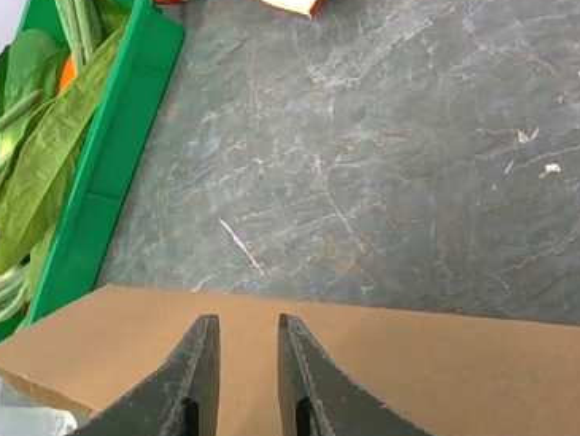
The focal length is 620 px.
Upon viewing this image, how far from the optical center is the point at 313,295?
0.423 meters

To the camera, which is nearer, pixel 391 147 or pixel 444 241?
pixel 444 241

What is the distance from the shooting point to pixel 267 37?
50.8 cm

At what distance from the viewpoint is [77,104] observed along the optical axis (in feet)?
1.790

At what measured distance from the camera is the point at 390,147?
0.409m

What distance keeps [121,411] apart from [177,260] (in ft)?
1.454

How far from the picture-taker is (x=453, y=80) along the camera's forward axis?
38.9 centimetres

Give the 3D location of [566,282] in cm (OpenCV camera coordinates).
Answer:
(14.0, 3.3, 32.0)

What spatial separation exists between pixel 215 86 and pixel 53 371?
372 mm

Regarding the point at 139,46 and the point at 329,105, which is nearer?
the point at 329,105

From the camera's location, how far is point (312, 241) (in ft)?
1.424

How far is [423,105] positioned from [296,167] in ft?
0.343

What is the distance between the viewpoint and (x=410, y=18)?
0.419 m

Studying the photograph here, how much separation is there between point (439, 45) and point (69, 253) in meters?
0.365

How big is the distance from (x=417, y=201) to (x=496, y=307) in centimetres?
8.2

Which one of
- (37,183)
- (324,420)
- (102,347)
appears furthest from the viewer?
(37,183)

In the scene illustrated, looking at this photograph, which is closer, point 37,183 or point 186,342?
point 186,342

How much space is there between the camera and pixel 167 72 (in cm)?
58.0

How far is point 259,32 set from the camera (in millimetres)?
517

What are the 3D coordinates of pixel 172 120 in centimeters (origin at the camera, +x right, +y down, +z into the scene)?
(-10.8, -8.9, 57.2)

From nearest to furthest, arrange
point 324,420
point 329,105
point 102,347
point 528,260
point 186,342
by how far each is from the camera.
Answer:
point 324,420
point 186,342
point 102,347
point 528,260
point 329,105

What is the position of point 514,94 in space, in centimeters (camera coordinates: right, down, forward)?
(12.6, -6.9, 36.1)

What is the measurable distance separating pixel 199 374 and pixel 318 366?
0.021 metres
